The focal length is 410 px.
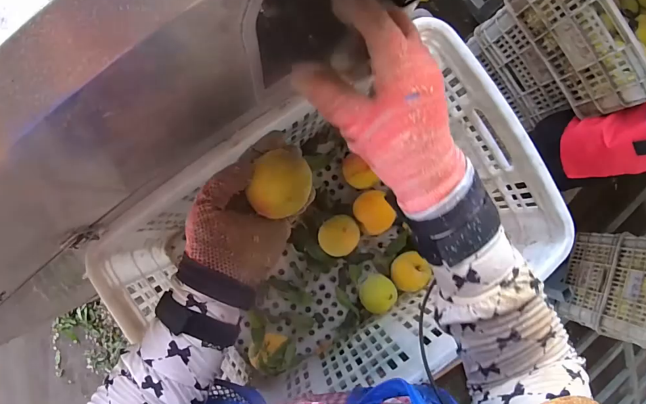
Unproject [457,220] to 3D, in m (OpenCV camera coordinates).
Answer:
(0.092, 0.012, 0.267)

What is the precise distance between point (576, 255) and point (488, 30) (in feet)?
3.212

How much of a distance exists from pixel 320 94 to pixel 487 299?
0.188 meters

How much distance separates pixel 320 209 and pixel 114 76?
0.530 metres

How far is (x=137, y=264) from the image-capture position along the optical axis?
51.2 cm

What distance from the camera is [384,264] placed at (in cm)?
70.6

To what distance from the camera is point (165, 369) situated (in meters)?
0.292

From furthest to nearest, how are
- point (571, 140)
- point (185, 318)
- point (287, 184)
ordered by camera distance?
1. point (571, 140)
2. point (287, 184)
3. point (185, 318)

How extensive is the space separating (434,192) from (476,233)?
1.72 inches

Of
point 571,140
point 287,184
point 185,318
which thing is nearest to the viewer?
point 185,318

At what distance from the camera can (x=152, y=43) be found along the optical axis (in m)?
0.168

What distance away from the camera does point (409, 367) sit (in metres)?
0.455

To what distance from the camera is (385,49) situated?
23.4 centimetres

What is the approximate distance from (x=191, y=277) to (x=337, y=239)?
0.374 meters

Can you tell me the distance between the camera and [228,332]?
32.4 centimetres

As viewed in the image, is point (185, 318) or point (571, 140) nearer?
point (185, 318)

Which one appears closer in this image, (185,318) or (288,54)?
(185,318)

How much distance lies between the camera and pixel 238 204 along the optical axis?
34.2cm

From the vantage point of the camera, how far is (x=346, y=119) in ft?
0.825

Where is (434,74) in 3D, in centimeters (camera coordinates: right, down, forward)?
(7.1, -7.9, 23.8)

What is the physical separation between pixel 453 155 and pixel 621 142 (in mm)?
701

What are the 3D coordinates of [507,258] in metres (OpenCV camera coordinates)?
(0.140, 0.042, 0.281)
